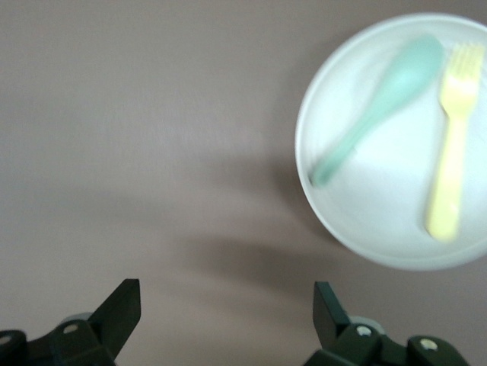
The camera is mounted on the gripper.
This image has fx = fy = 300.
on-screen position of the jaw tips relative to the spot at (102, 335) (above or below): Above.
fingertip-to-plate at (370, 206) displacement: Right by 0.123 m / up by 0.035 m / forward by 0.106 m.
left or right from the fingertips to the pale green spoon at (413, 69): Right.
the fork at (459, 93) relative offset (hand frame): Right by 0.192 m / up by 0.133 m / forward by 0.097 m.
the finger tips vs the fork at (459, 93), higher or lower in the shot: Lower.
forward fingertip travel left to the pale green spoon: 0.087 m.
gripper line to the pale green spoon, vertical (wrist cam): Up by 0.150 m.
